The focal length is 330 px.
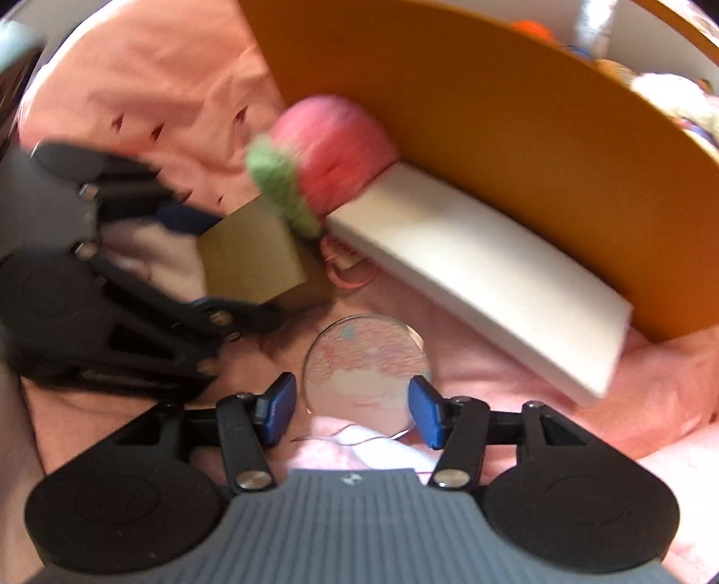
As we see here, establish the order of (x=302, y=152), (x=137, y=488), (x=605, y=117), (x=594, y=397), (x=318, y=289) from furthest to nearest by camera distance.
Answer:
(x=318, y=289) → (x=302, y=152) → (x=594, y=397) → (x=605, y=117) → (x=137, y=488)

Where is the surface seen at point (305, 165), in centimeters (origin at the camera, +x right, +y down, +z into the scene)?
(-2.2, -6.4, 14.6)

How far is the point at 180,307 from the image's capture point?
0.113 metres

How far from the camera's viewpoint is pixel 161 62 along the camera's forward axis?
185mm

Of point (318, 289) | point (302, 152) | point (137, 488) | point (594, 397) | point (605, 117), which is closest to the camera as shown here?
point (137, 488)

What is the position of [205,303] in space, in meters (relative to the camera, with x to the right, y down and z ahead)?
(-0.060, 0.001, 0.128)

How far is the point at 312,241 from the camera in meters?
0.170

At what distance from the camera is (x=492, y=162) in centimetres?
13.4

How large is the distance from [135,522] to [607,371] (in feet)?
0.530

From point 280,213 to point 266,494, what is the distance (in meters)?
0.137

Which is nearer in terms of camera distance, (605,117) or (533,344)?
(605,117)

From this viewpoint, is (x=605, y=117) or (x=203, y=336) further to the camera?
(x=203, y=336)

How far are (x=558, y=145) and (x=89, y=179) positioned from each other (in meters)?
0.202

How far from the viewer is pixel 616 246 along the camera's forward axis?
116 millimetres

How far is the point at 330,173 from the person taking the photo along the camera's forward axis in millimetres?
151

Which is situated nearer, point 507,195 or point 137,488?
point 137,488

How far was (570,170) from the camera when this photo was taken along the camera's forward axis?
105mm

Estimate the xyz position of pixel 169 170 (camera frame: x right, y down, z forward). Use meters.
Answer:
(-0.127, -0.091, 0.194)

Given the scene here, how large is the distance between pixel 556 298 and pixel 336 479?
12.3cm

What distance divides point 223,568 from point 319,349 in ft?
0.489

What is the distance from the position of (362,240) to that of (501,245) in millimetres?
65

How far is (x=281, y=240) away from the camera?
158 mm

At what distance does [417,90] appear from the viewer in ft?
0.404
